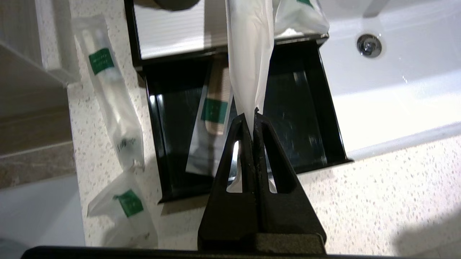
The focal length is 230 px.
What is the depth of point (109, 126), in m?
0.28
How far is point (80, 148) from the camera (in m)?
0.28
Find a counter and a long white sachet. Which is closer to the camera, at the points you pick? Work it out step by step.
Counter: at (360, 201), depth ~ 29.4 cm
Long white sachet: at (248, 54), depth ~ 12.6 cm
Depths: 12.6 < 29.4
Answer: long white sachet
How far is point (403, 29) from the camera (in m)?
0.52
